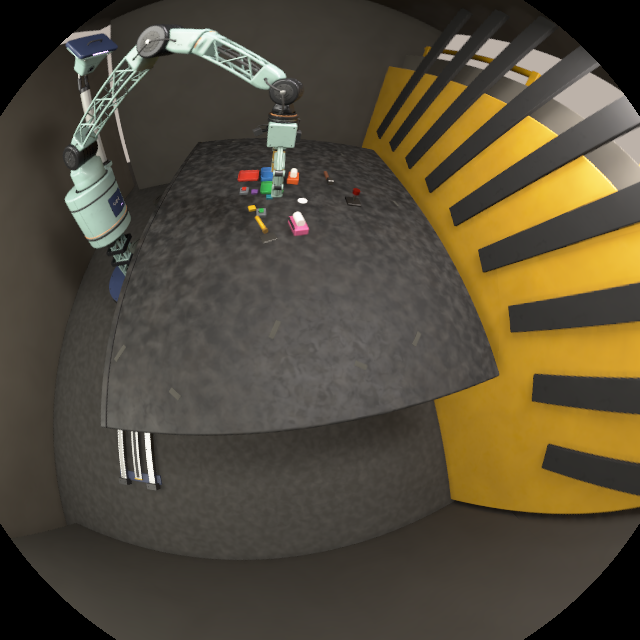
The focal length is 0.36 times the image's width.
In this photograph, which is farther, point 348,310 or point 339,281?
point 339,281

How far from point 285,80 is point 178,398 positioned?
2.873 feet

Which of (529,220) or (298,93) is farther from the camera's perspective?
(529,220)

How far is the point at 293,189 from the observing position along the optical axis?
0.980 meters

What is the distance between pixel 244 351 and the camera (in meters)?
0.593

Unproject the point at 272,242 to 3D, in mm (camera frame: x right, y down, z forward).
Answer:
(-173, -283, 790)

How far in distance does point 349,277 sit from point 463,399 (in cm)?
107.2

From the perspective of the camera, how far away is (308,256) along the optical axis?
2.582 ft

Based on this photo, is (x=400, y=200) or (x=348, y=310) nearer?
(x=348, y=310)

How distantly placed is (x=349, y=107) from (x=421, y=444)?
3.164 m

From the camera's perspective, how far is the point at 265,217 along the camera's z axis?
847 millimetres

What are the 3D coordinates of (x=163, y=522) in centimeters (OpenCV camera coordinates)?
(-94.4, 122.1, 74.7)

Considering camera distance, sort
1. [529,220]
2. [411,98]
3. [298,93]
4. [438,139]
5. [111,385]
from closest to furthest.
[298,93]
[111,385]
[529,220]
[438,139]
[411,98]

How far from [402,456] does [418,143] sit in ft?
7.227

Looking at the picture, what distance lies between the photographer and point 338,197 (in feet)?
3.308

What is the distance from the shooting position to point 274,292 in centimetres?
69.4

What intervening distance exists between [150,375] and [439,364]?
892 millimetres

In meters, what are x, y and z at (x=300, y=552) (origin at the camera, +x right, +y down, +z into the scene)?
(-0.115, 1.368, 0.841)

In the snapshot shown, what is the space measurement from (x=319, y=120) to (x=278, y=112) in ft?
6.896

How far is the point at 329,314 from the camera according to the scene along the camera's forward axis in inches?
27.32

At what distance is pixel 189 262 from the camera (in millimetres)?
690

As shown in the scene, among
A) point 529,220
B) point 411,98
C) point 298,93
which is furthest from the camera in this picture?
point 411,98

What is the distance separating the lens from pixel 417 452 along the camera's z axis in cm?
124.9
